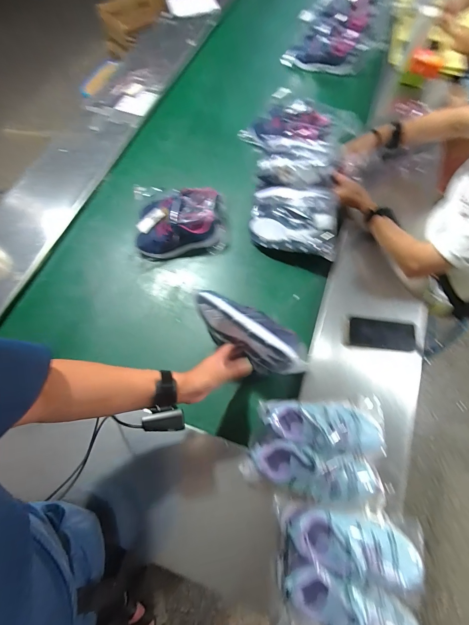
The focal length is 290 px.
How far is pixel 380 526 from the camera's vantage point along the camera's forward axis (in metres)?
0.524

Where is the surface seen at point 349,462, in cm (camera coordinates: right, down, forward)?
(22.0, 28.7, 55.0)

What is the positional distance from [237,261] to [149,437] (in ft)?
1.616

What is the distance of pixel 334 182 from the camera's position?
833 millimetres

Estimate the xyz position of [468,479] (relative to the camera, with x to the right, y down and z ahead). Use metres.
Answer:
(0.967, 0.690, 1.188)

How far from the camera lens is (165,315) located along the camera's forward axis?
2.537 feet

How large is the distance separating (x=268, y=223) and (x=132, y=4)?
1783mm

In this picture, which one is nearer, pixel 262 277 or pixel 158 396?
pixel 158 396

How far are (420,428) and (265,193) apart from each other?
121.9cm

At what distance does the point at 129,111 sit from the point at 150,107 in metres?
0.082

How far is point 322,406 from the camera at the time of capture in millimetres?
610

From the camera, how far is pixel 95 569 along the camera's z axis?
459 millimetres

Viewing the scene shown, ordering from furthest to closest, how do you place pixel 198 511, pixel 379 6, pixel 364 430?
pixel 379 6 → pixel 198 511 → pixel 364 430

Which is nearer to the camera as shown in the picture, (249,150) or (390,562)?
(390,562)

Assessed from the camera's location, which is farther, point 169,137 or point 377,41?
point 377,41

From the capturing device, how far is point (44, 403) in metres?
0.412

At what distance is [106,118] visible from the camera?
1.031 meters

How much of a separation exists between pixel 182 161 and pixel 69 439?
0.989m

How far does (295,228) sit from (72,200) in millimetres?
717

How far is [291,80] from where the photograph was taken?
121.9cm

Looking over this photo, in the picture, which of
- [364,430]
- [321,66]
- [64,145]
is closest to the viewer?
[364,430]

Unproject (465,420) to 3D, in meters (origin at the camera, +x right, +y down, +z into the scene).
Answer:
(1.043, 0.489, 1.299)

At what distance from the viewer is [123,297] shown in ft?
2.611
